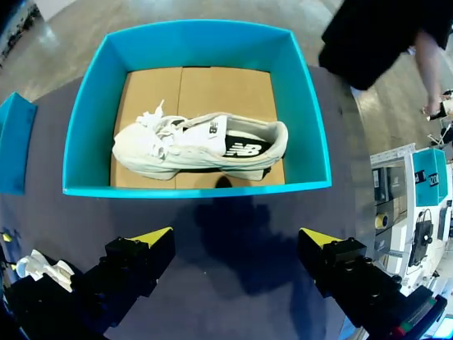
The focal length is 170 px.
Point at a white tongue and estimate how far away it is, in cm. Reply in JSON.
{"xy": [208, 135], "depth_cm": 21.0}
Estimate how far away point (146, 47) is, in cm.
25.1
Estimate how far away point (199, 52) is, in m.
0.297
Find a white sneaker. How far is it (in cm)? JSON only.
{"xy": [158, 146], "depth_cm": 21.9}
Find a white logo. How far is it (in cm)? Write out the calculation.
Location: (239, 150)
Endpoints: (230, 149), (259, 151)
Size in pixels = sqrt((259 - 230)^2 + (151 - 149)^2) = 29 px
Physical size: about 4.5 cm
Depth = focal length * physical size / size in pixels = 170 * 4.5 / 29 = 26.4 cm
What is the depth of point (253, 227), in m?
0.317
